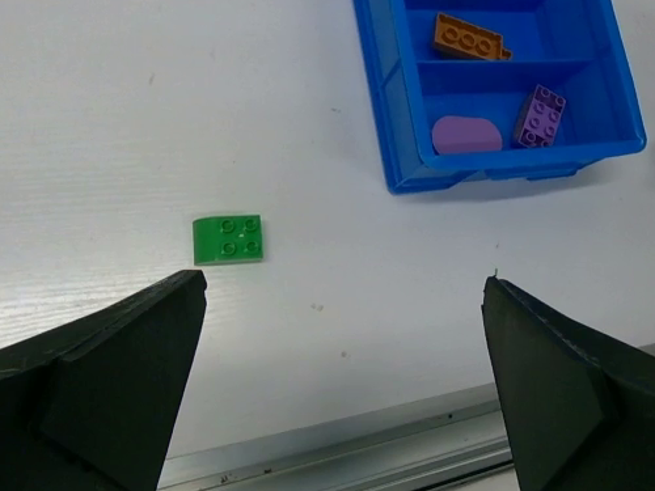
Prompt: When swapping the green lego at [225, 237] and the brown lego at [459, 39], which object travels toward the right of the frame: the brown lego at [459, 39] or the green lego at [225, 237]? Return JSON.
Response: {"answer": "the green lego"}

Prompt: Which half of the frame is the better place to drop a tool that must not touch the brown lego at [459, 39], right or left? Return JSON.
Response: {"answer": "left"}

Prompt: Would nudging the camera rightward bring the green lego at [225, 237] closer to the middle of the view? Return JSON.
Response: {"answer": "no"}

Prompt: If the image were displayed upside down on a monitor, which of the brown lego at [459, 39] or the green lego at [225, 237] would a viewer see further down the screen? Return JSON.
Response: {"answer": "the brown lego"}

